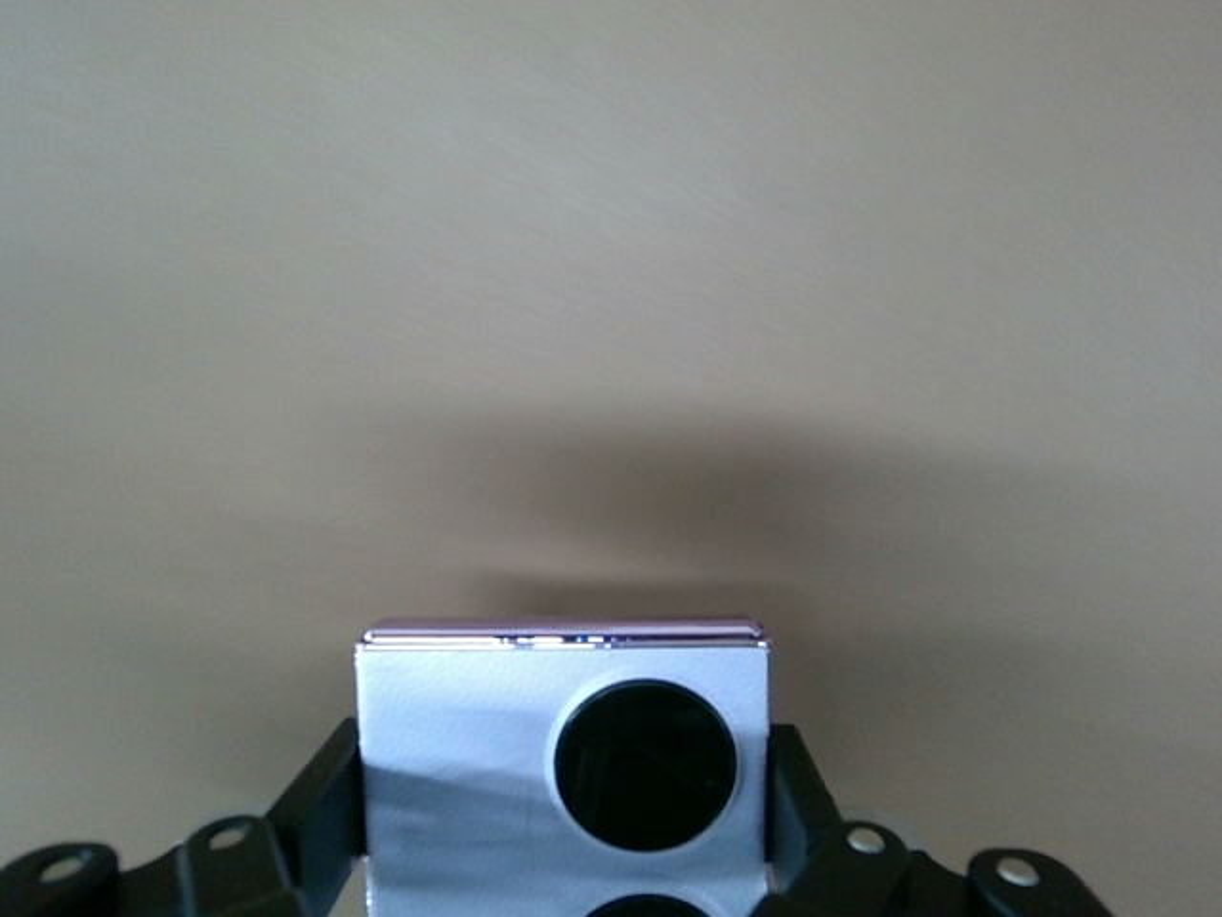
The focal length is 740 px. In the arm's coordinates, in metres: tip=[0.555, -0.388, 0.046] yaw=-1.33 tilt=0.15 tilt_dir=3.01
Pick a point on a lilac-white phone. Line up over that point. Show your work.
Lilac-white phone: at (564, 746)
Spot straight below the gripper: (570, 746)
Gap right in the image ≈ 0.003 m
Gap up in the image ≈ 0.021 m
Image right, in the arm's axes = (cos(yaw), sin(yaw)) = (cos(-1.33), sin(-1.33)) = (0.238, -0.971)
Image up, in the arm's axes = (-sin(yaw), cos(yaw)) = (0.971, 0.238)
Move = gap right × image right + gap up × image up = 0.003 × (0.238, -0.971) + 0.021 × (0.971, 0.238) = (0.021, 0.002) m
Target = tip + move = (0.555, -0.388) + (0.021, 0.002) = (0.576, -0.386) m
Distance to move = √(0.021² + 0.002²) = 0.021 m
Lined up before the move (within 0.02 m)? 0.021 ≥ 0.02, so no
